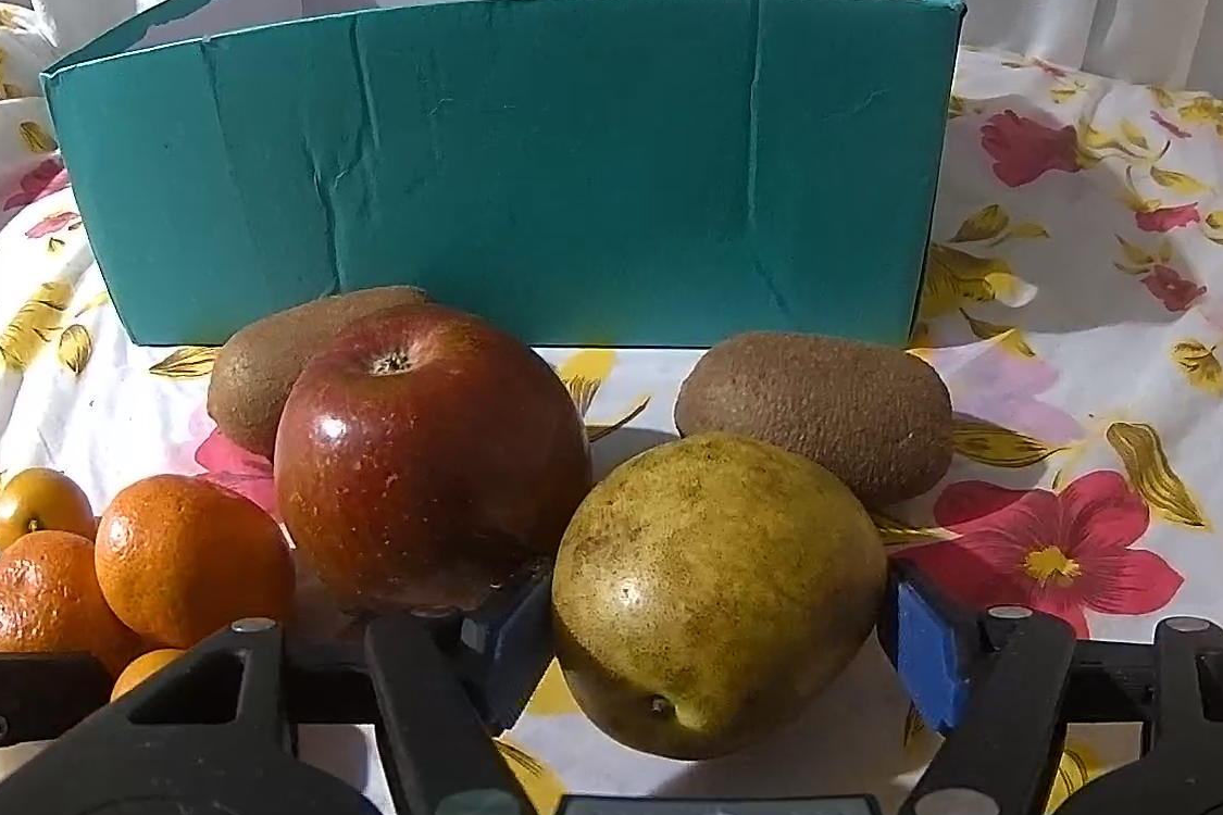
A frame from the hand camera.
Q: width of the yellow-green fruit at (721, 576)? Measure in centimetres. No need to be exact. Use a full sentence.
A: In reality, the yellow-green fruit at (721, 576) is 5 centimetres wide.
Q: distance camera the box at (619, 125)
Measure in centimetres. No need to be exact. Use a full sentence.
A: The distance between the lens and the box at (619, 125) is 20 centimetres.
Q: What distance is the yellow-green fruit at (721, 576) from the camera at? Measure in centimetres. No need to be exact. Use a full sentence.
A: The camera is separated from the yellow-green fruit at (721, 576) by 10 centimetres.
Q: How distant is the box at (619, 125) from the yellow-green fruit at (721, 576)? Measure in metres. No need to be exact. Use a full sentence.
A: The box at (619, 125) lies at a distance from the yellow-green fruit at (721, 576) of about 0.13 metres.
